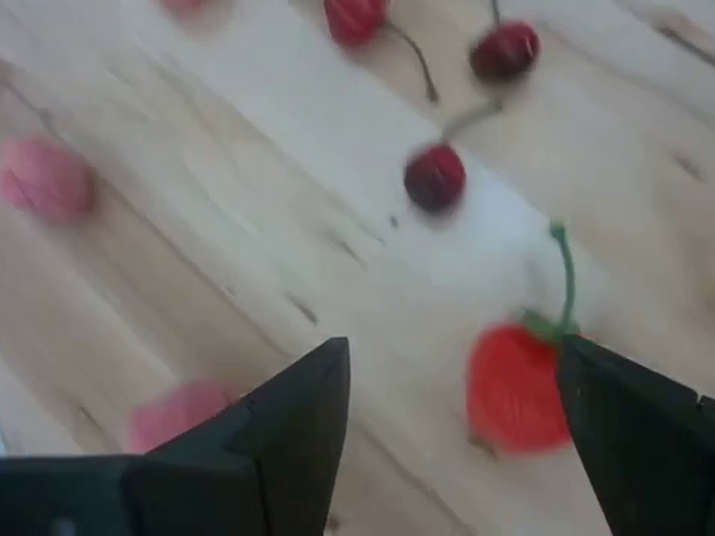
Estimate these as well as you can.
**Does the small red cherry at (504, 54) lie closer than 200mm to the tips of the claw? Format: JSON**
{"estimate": true}

